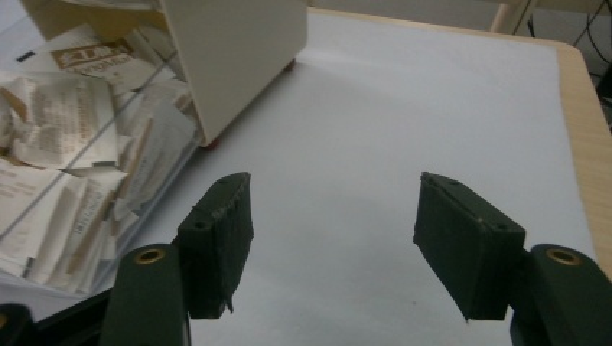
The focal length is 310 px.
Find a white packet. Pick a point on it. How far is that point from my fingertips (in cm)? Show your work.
Where the fingertips would meet: pixel (330, 191), depth ≈ 11.2 cm
White packet: pixel (124, 61), depth ≈ 19.6 cm
Forward = object depth - fingertip depth = 19.6 - 11.2 = 8.4 cm
Right of the fingertips ≈ -12.2 cm
Down from the fingertips ≈ -7.7 cm
Distance = sqrt(forward^2 + right^2 + down^2) = sqrt(8.4^2 + (-12.2)^2 + (-7.7)^2) = 16.7 cm
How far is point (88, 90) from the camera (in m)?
0.174
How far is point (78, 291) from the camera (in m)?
0.153
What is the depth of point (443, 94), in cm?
27.3
